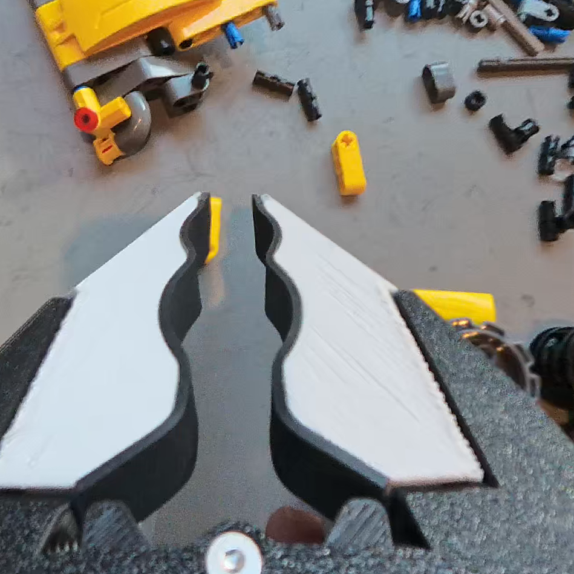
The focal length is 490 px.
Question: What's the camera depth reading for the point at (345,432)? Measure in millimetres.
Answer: 73 millimeters.

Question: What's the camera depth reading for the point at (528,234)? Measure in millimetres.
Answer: 202 millimeters.

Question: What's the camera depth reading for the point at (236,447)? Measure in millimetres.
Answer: 168 millimeters.

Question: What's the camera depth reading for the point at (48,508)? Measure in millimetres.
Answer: 60 millimeters.

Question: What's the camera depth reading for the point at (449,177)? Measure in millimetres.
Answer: 198 millimeters.

